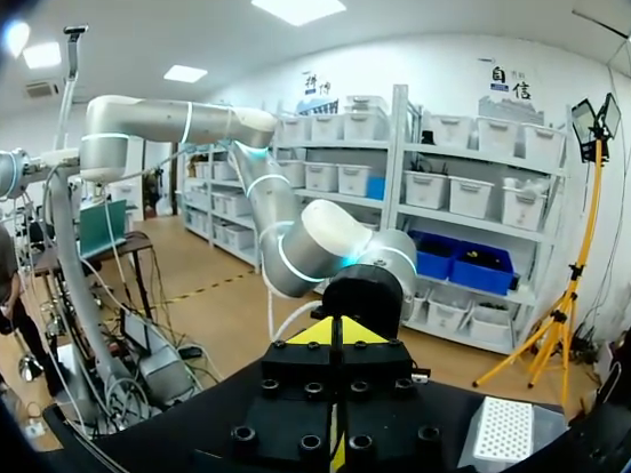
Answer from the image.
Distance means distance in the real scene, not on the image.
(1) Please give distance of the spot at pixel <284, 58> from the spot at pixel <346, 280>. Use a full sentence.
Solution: The distance separating the spot at pixel <284, 58> and the spot at pixel <346, 280> is roughly 3.35 metres.
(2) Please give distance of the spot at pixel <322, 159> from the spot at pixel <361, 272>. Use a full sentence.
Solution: The distance separating the spot at pixel <322, 159> and the spot at pixel <361, 272> is roughly 2.32 metres.
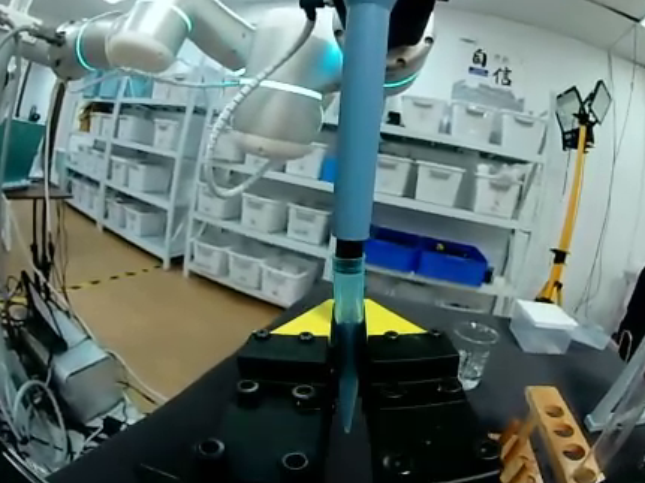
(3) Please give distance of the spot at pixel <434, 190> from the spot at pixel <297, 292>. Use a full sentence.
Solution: The distance separating the spot at pixel <434, 190> and the spot at pixel <297, 292> is roughly 1.09 metres.
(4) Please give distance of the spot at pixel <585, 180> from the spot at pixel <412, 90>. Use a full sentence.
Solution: The distance separating the spot at pixel <585, 180> and the spot at pixel <412, 90> is roughly 1.56 metres.
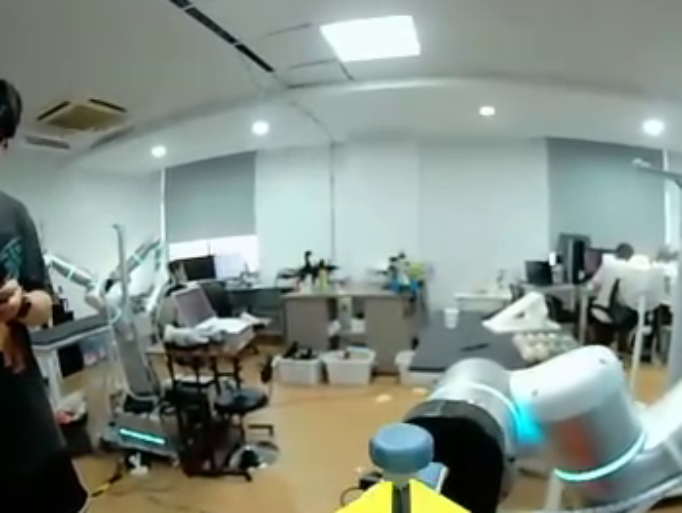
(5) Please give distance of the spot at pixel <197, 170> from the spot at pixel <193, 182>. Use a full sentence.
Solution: The distance separating the spot at pixel <197, 170> and the spot at pixel <193, 182> is roughly 0.18 metres.
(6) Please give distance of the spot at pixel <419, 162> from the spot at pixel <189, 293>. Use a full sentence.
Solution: The distance separating the spot at pixel <419, 162> and the spot at pixel <189, 293> is roughly 3.39 metres.
